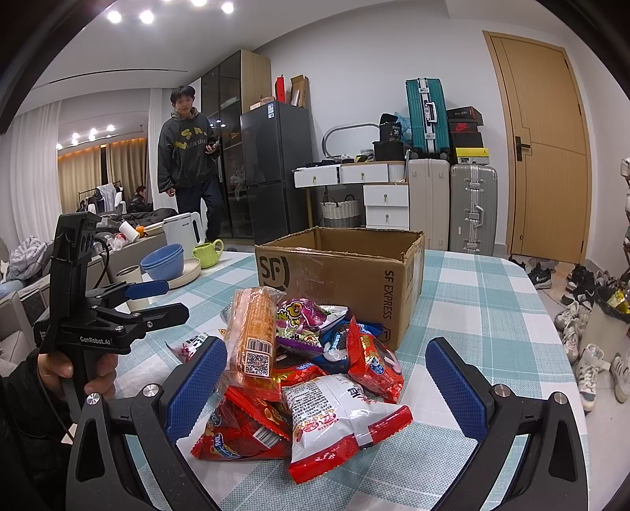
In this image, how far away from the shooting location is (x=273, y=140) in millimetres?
1910

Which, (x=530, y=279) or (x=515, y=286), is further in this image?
(x=530, y=279)

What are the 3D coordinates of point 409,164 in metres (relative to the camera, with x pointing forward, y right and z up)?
(1.511, 0.580, 0.765)

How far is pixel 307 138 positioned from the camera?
2183mm

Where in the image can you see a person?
(189, 157)

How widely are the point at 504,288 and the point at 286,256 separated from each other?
37.8cm

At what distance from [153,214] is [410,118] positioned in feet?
7.34

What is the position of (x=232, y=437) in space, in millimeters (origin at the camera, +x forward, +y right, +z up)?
(124, -63, -109)

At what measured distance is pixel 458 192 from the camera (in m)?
1.40

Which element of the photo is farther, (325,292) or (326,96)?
(326,96)

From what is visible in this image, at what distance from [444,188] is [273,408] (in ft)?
5.55

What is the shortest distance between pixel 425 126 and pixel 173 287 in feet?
5.75

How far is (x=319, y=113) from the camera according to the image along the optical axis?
6.849 feet

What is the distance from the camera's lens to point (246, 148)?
2080 millimetres

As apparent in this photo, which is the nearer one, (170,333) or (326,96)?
(170,333)

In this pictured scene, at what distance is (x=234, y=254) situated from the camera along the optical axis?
1.01 meters

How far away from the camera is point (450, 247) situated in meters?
1.58

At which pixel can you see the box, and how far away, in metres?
[342, 275], 0.248 metres

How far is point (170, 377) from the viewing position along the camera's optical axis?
6.9cm

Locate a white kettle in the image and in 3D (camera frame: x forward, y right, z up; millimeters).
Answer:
(182, 231), at (898, -621, 177)
